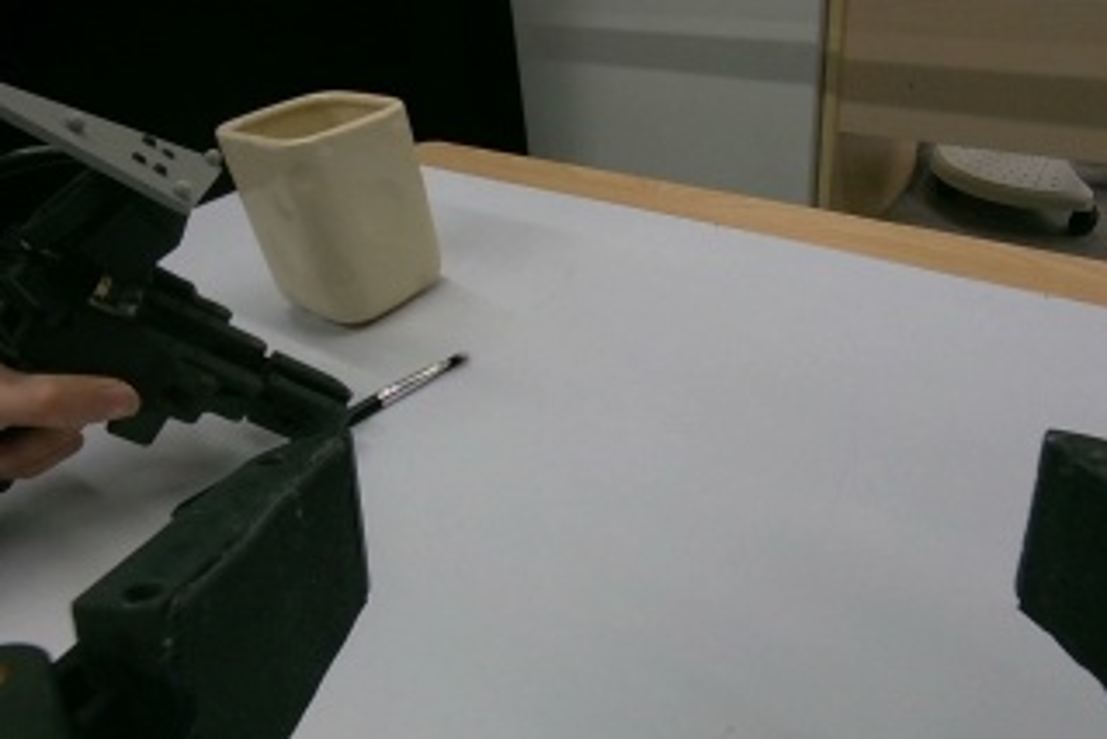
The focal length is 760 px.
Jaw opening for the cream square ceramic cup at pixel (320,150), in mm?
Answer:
97 mm.
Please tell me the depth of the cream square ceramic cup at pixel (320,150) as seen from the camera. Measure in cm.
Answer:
36.5 cm.
